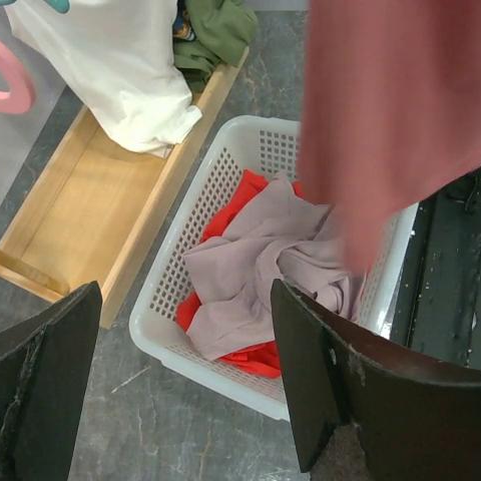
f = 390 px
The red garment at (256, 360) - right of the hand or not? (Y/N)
Y
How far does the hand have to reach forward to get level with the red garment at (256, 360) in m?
0.116 m
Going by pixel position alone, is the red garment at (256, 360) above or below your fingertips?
below
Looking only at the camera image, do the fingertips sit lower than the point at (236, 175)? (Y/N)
Y
